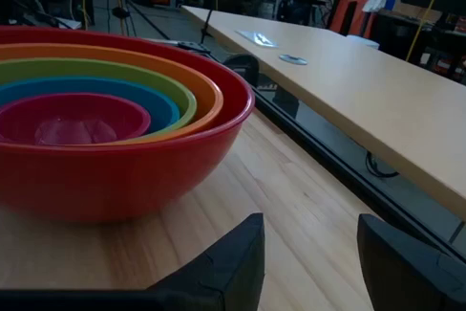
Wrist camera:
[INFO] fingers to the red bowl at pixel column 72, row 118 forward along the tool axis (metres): 0.200
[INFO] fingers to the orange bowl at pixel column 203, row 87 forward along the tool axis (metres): 0.217
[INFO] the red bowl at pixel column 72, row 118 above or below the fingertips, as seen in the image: above
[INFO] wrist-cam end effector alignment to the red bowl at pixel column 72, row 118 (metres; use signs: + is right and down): (-0.212, -0.002)
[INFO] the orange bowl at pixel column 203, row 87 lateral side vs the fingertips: left
